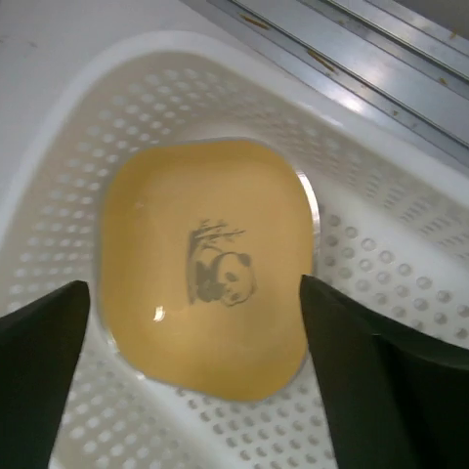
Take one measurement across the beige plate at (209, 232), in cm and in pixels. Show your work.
True size ≈ 14.4 cm
Opposite edges: (193, 388), (217, 140)
Size in the image = √((217 - 193)² + (388 - 140)²) = 249 px
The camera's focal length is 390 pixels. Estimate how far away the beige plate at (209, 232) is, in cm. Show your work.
Distance = focal length × true size / size in the image = 390 × 14.4 / 249 = 22.6 cm
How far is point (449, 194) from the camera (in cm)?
13.7
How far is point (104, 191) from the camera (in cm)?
24.9
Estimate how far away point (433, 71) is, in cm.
22.9
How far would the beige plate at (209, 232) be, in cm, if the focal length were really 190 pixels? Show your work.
Distance = focal length × true size / size in the image = 190 × 14.4 / 249 = 11.0 cm
